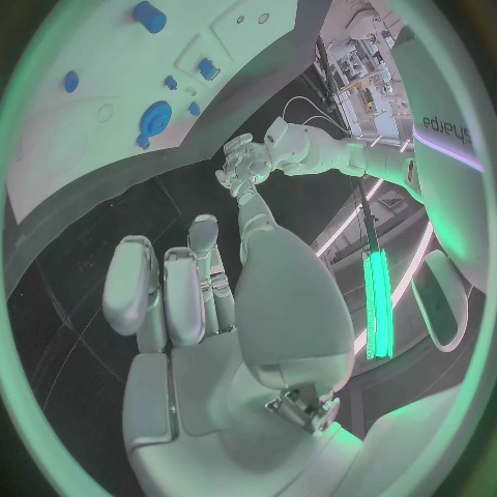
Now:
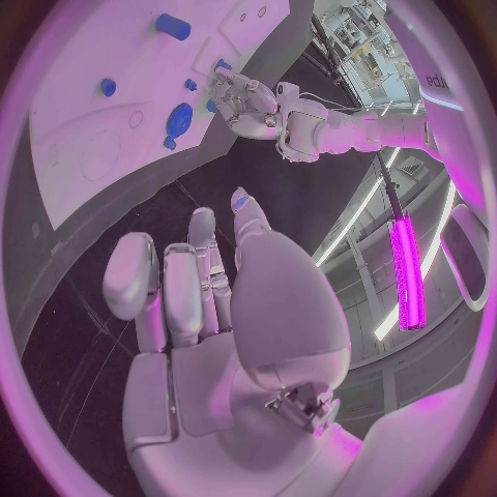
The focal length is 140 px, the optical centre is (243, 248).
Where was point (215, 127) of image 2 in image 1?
[198, 131]
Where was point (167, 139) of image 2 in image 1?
[140, 137]
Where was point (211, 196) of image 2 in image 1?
[190, 198]
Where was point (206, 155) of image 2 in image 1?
[186, 158]
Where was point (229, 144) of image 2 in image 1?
[213, 149]
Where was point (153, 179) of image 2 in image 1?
[124, 176]
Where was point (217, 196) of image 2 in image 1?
[196, 199]
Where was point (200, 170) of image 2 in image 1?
[181, 170]
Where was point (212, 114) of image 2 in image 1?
[195, 117]
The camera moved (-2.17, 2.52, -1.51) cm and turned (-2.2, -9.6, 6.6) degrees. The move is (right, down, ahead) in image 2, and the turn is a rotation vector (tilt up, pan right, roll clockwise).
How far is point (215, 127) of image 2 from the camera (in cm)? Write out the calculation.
In image 1: (198, 131)
Lens distortion: too large to triangulate
Depth ≈ 39.7 cm
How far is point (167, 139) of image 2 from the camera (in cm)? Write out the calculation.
In image 1: (140, 137)
Lens distortion: too large to triangulate
Depth ≈ 22.2 cm
